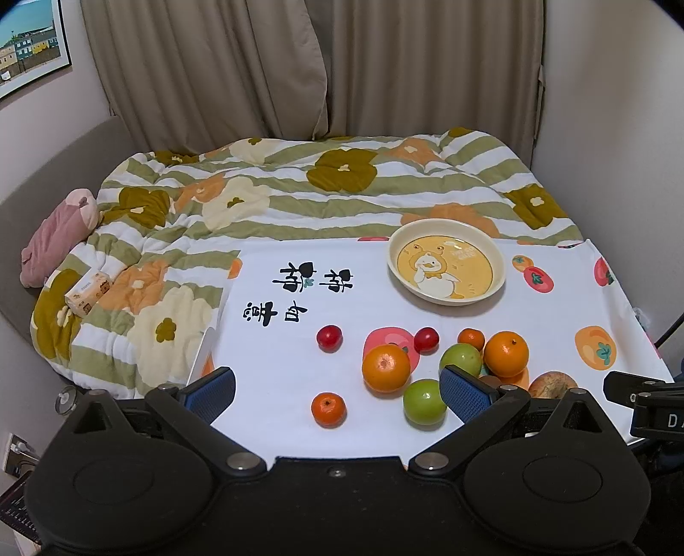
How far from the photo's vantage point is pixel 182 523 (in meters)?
0.039

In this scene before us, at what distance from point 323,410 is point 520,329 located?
0.999ft

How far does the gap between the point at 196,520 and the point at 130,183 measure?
4.687 feet

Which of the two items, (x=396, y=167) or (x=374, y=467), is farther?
(x=396, y=167)

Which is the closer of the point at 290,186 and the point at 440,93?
the point at 290,186

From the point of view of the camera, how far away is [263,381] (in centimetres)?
39.9

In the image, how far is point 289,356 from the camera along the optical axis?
42.4 cm

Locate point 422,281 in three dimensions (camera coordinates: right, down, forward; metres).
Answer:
(0.133, -0.024, 0.485)

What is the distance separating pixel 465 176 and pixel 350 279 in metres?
0.711

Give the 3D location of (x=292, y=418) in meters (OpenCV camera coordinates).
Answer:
(-0.054, 0.145, 0.363)

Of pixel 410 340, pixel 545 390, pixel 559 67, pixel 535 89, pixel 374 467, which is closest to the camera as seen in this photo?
pixel 374 467

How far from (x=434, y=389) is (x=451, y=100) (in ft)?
4.607

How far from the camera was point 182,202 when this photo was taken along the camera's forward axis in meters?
1.064

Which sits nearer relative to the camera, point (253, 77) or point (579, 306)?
point (579, 306)

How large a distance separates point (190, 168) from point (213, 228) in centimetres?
53.9

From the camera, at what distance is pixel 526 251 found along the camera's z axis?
525 mm

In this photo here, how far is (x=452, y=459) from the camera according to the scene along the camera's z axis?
0.202ft

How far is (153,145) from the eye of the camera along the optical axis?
1380 millimetres

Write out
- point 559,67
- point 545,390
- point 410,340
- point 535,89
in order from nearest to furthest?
point 545,390 → point 410,340 → point 559,67 → point 535,89

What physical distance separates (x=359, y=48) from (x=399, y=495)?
1497mm

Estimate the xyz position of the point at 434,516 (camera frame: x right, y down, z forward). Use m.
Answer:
(0.017, 0.039, 0.045)

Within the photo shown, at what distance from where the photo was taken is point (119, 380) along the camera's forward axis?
2.180ft

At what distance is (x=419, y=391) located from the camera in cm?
32.6
